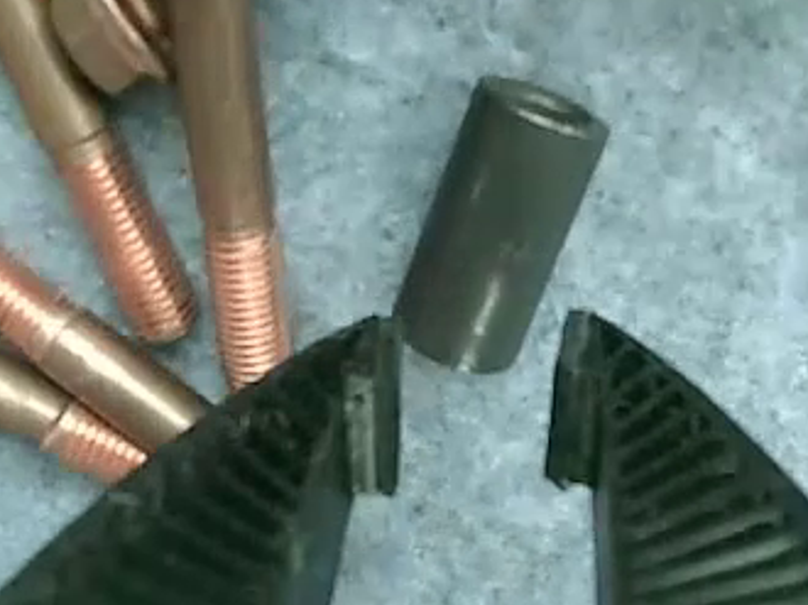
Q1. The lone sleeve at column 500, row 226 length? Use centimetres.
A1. 4 cm.

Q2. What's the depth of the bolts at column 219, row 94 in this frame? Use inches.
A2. 5 in.

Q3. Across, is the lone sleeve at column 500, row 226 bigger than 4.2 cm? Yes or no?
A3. No.

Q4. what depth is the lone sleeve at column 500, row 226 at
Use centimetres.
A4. 13 cm.

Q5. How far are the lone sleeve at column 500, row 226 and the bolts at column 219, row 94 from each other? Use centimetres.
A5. 4 cm.

